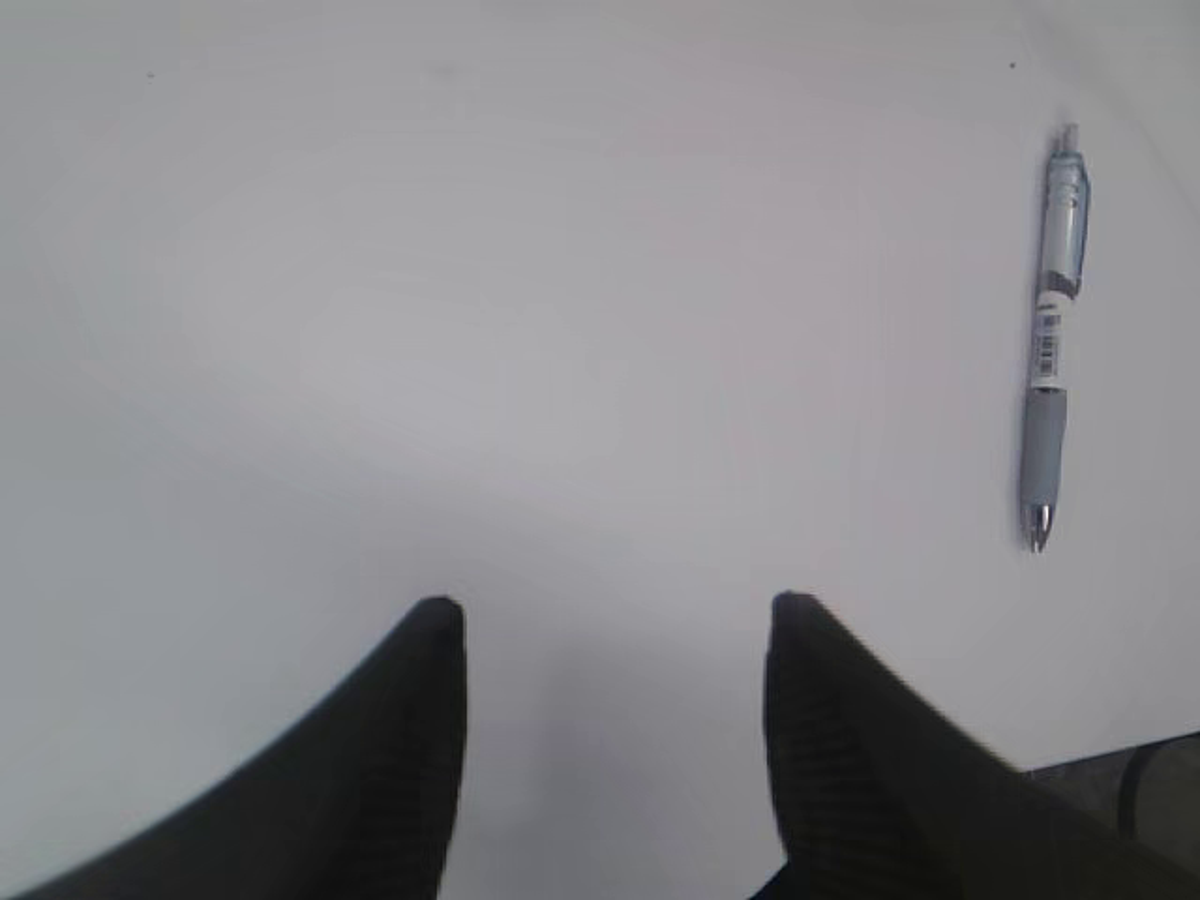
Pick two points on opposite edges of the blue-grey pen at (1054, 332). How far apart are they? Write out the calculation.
Physical span ≈ 14.9 cm
Edge pixels: (1035, 552), (1073, 124)
Span in the image = √((1073 - 1035)² + (552 - 124)²) = 430 px
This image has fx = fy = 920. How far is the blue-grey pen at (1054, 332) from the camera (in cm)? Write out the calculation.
Depth = focal length × physical span / span in the image = 920 × 14.9 / 430 = 31.9 cm
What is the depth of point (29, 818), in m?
0.27
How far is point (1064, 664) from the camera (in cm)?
31.5
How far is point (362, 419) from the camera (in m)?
0.29
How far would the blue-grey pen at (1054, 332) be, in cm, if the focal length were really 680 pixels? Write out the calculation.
Depth = focal length × physical span / span in the image = 680 × 14.9 / 430 = 23.6 cm
